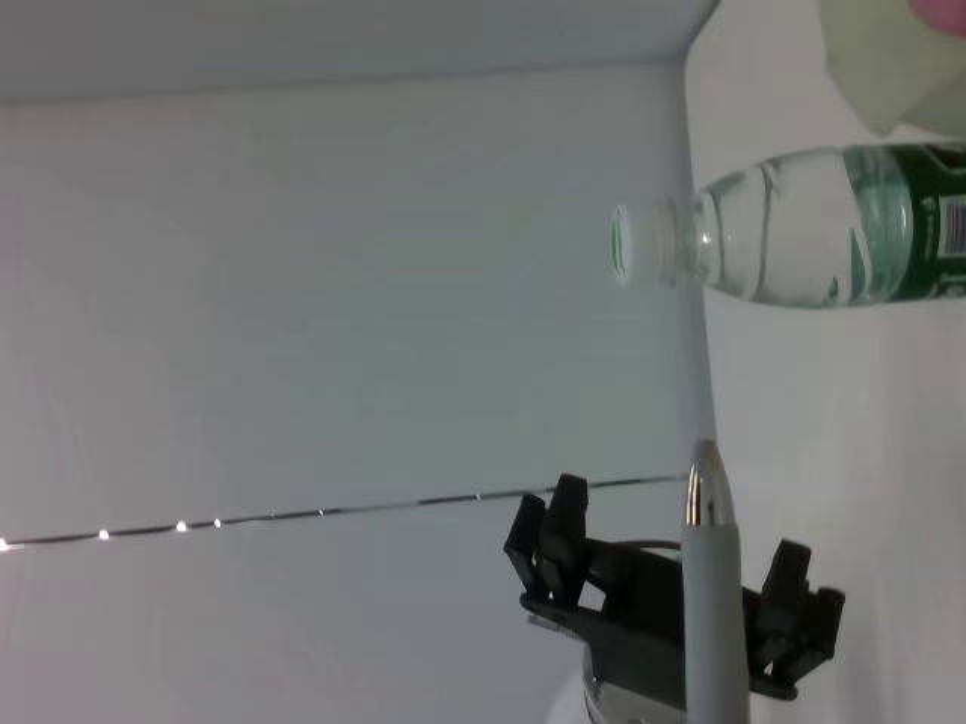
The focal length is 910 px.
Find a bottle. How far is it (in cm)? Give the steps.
Location: (856, 225)
Edge pixels: (786, 154), (791, 307)
Apparent size = sqrt((791 - 786)^2 + (307 - 154)^2) = 153 px
Physical size ≈ 5.5 cm
Depth = focal length * physical size / apparent size = 910 * 5.5 / 153 = 32.7 cm
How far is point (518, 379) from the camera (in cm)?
81.4
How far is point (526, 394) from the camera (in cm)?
81.4
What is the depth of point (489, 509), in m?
0.805
